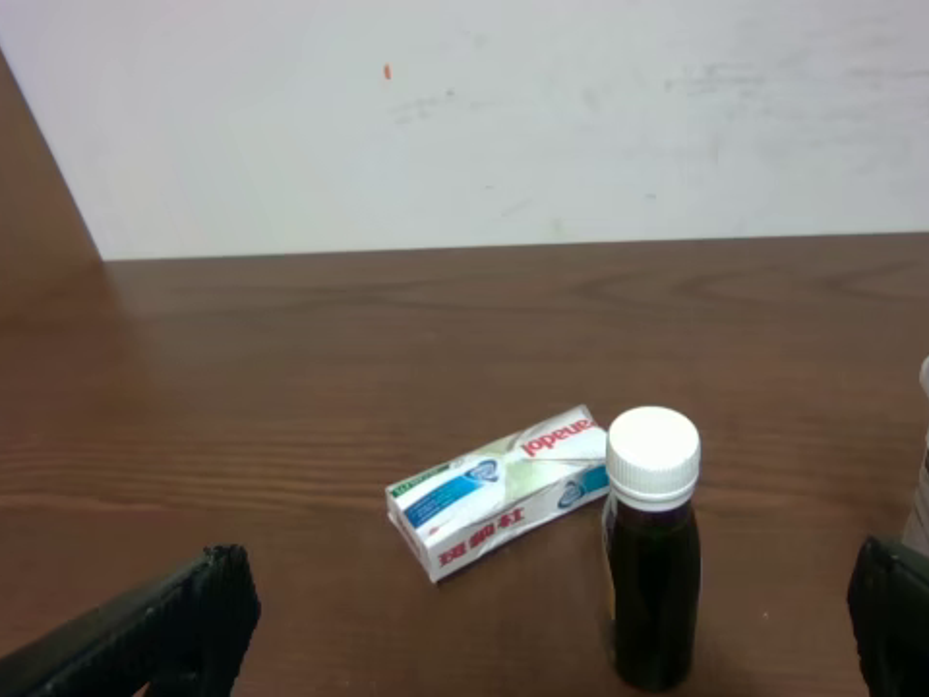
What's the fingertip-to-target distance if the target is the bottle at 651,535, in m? 0.113
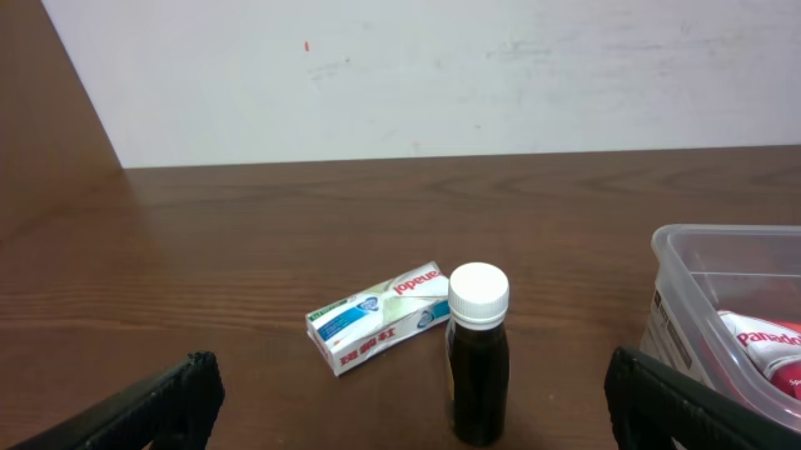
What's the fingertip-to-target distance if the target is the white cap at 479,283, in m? 0.108
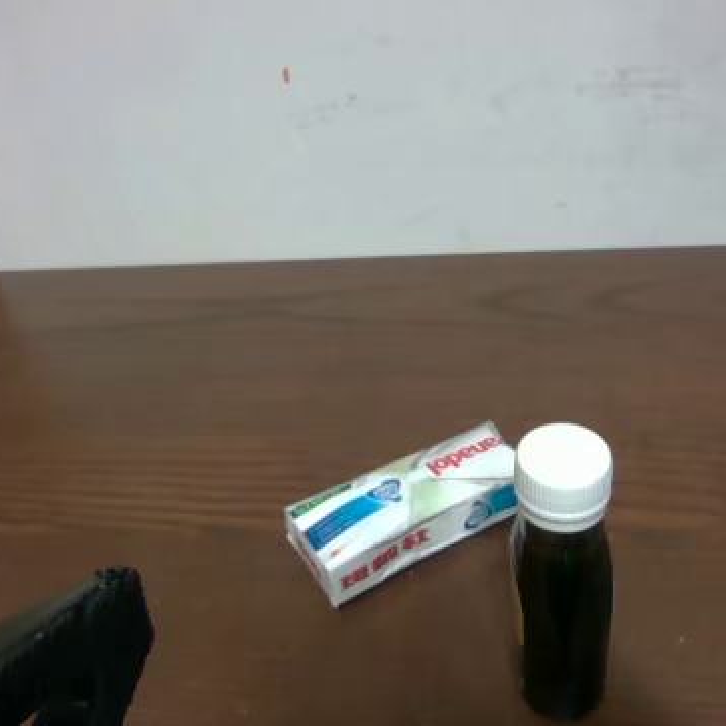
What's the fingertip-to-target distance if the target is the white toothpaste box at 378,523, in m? 0.198
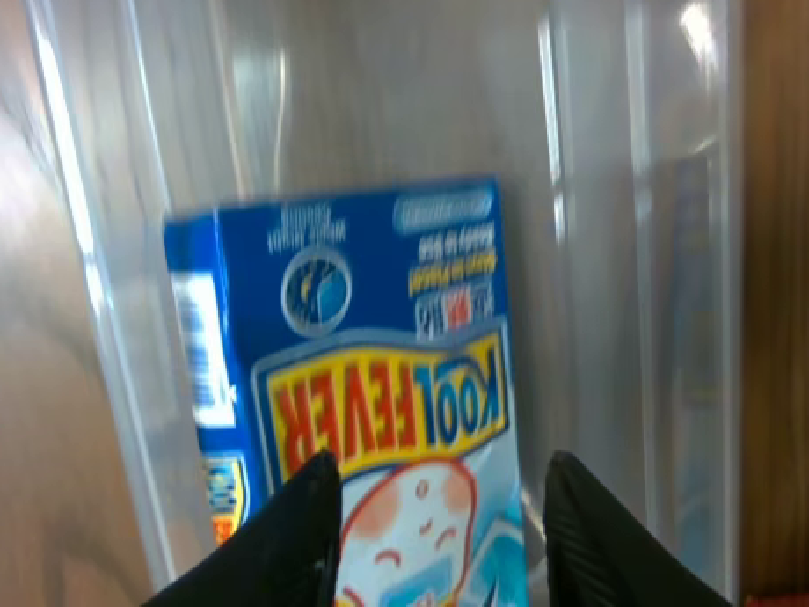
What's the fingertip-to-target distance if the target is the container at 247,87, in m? 0.163
